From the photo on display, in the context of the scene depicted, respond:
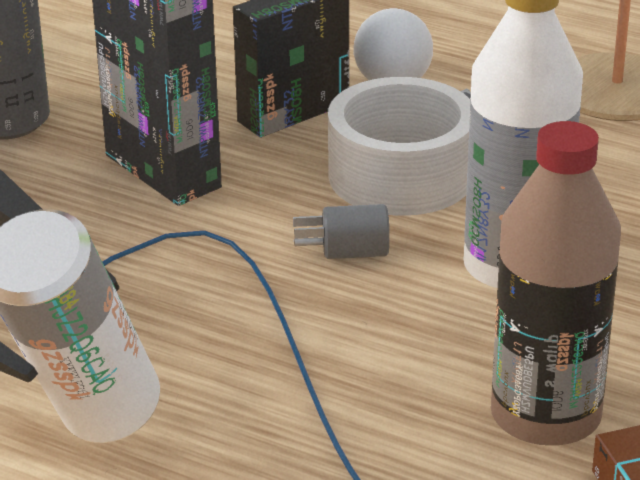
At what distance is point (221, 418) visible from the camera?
3.204 ft

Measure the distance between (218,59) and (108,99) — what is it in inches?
6.46

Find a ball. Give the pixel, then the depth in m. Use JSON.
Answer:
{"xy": [393, 45], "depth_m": 1.241}

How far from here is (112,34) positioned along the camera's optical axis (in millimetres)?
1136

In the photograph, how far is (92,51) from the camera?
1330mm

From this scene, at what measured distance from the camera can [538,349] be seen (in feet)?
3.02

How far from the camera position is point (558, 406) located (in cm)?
94.0

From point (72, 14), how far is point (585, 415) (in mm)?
607

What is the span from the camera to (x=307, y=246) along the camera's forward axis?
111.4 cm

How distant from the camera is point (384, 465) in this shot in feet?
3.10

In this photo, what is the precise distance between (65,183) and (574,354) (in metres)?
0.41

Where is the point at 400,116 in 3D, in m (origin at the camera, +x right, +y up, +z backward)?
(0.054, 0.083, -1.200)

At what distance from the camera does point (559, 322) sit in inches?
35.79

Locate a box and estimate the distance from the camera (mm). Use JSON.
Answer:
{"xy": [288, 60], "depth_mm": 1206}

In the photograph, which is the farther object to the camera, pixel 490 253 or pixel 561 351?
pixel 490 253

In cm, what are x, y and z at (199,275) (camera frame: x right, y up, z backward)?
(-7.4, -2.2, -108.9)

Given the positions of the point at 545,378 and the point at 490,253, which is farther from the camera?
the point at 490,253

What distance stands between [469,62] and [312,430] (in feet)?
1.41

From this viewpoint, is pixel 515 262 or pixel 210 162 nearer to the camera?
pixel 515 262
